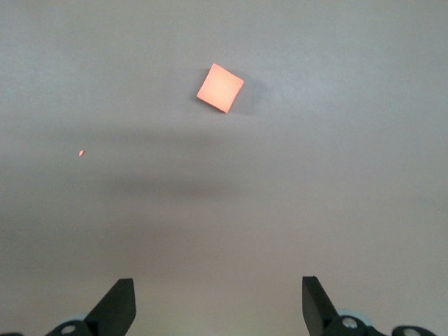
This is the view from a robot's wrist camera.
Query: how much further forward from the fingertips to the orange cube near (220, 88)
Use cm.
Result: Approximately 36.0 cm.
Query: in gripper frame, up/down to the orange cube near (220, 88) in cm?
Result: 17.6 cm up.
